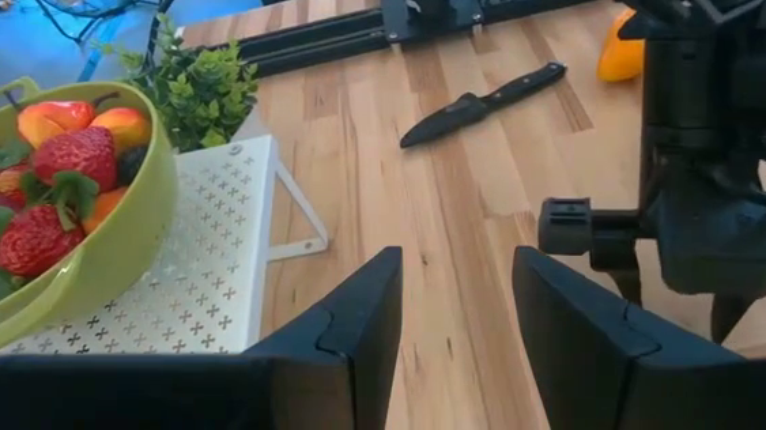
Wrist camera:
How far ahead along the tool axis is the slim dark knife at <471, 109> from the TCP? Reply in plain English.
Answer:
In the gripper's forward direction, the gap from the tips to the slim dark knife at <471, 109> measures 0.370 m.
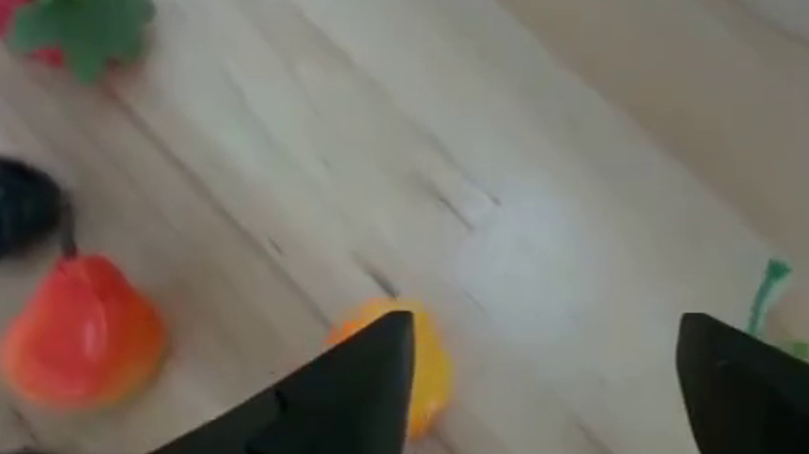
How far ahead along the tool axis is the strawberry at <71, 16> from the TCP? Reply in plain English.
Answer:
In the gripper's forward direction, the gap from the tips to the strawberry at <71, 16> measures 0.064 m.
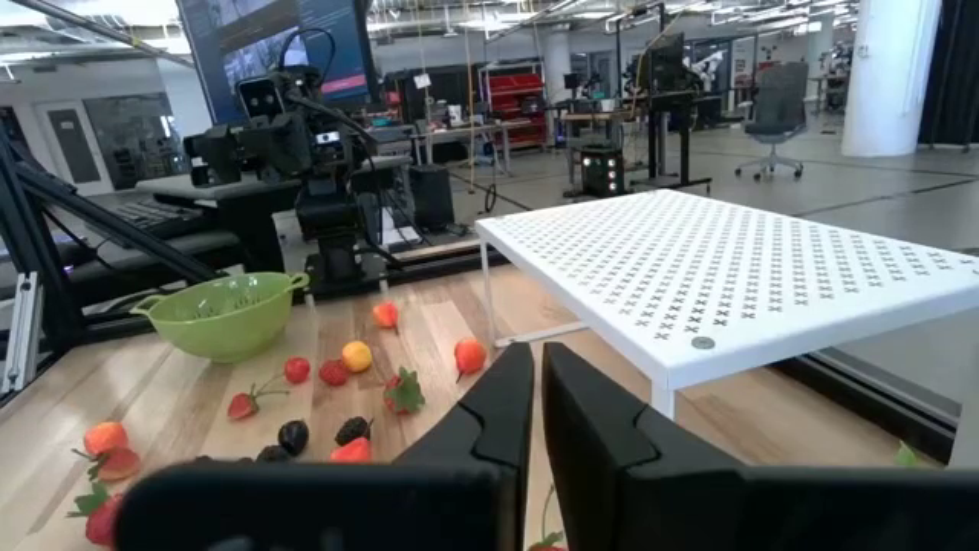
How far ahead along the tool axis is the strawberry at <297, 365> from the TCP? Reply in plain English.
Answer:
In the gripper's forward direction, the gap from the tips to the strawberry at <297, 365> measures 0.340 m.
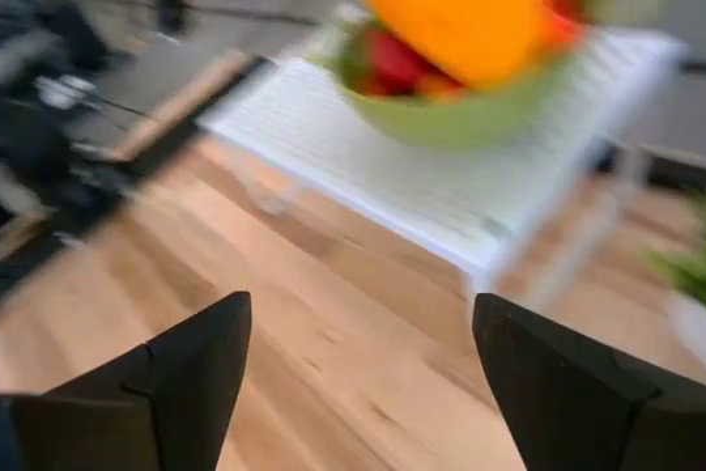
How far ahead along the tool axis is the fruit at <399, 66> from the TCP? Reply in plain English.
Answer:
In the gripper's forward direction, the gap from the tips to the fruit at <399, 66> measures 0.147 m.
